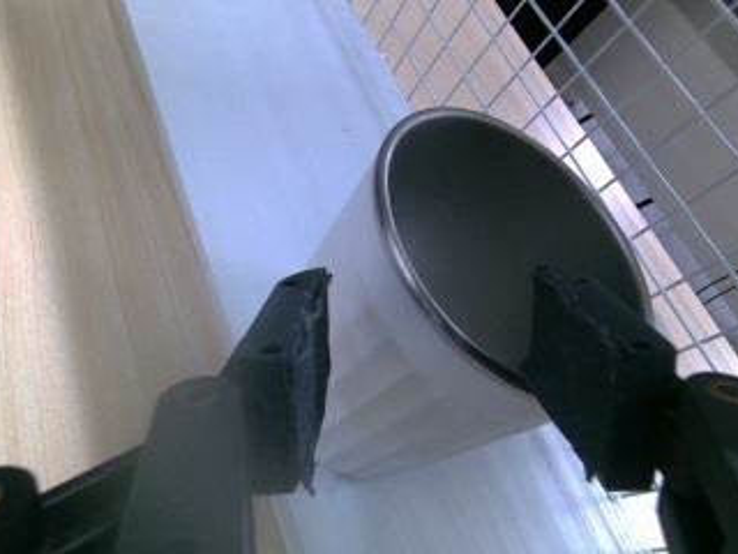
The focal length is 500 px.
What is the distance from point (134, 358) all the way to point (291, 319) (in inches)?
4.90

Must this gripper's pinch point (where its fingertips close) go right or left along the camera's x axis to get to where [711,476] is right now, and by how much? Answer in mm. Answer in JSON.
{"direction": "right", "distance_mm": 26}

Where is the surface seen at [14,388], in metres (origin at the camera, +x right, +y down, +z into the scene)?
(-0.111, 0.035, 0.161)

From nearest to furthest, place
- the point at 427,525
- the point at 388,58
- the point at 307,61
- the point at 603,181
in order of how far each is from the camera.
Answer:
the point at 427,525, the point at 307,61, the point at 388,58, the point at 603,181

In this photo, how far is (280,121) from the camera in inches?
10.09

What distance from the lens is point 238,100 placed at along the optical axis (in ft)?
0.823

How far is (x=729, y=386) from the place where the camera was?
65mm

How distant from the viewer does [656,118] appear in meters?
1.448

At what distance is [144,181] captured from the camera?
0.723 ft

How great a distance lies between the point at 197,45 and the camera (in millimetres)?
258

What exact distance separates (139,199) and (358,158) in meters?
0.110

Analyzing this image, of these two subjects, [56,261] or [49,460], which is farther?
[56,261]

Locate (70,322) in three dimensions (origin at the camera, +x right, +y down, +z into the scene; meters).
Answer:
(-0.104, 0.016, 0.178)

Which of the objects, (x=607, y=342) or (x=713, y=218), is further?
(x=713, y=218)

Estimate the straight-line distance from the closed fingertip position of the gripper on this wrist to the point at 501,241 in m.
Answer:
0.066

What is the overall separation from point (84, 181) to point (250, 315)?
0.091 meters

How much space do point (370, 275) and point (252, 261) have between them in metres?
0.119

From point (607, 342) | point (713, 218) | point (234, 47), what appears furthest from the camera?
point (713, 218)

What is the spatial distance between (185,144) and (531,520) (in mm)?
215

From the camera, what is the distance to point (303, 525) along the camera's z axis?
162 millimetres

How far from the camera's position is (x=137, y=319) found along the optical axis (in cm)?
18.8

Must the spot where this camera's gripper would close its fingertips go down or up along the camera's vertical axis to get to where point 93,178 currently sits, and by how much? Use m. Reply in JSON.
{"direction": "up", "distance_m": 0.047}

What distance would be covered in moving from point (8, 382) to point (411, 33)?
33.5cm

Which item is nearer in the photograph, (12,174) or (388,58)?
(12,174)

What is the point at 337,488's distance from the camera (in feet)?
0.567

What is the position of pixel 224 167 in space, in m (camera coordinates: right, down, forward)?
(-0.064, -0.049, 0.225)

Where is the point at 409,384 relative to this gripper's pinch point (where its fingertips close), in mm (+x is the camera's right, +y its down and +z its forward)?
(-3, 20, 10)
